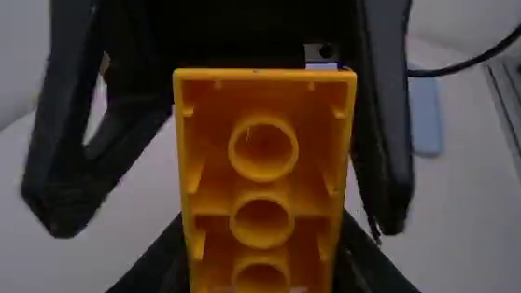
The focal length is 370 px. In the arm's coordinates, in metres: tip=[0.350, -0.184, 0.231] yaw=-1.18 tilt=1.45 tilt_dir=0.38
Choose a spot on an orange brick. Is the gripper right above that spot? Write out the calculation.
Orange brick: pixel (262, 188)
Where the gripper would land: (262, 226)
Gap right in the image ≈ -0.004 m
Gap up in the image ≈ -0.011 m (measured in the arm's xy plane; from this camera angle, the point appears above the landing spot)
Image right, in the arm's axes = (cos(yaw), sin(yaw)) = (cos(-1.18), sin(-1.18)) = (0.381, -0.925)
Image up, in the arm's axes = (-sin(yaw), cos(yaw)) = (0.925, 0.381)
Move = gap right * image right + gap up * image up = -0.004 * (0.381, -0.925) + (-0.011) * (0.925, 0.381) = (-0.012, 0.000) m
Target = tip + move = (0.350, -0.184) + (-0.012, 0.000) = (0.338, -0.184) m
Distance to move = sqrt((-0.012)^2 + 0.000^2) = 0.012 m
Lined up (within 0.02 m)? 0.012 < 0.02, so yes
